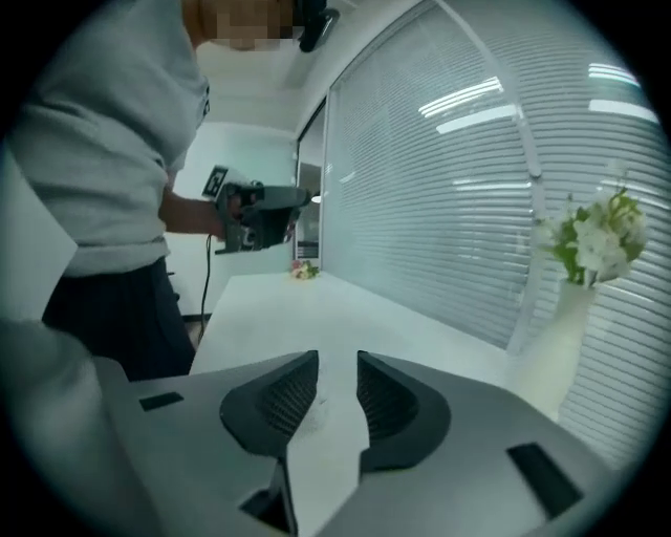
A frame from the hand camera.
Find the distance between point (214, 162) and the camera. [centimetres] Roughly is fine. 118 centimetres.
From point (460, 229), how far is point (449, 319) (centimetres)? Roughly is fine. 25 centimetres.
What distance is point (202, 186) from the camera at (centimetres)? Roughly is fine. 118 centimetres.
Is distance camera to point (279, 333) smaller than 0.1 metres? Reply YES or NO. NO.
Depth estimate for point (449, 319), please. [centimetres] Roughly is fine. 38 centimetres.
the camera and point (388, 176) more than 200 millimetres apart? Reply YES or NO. YES.
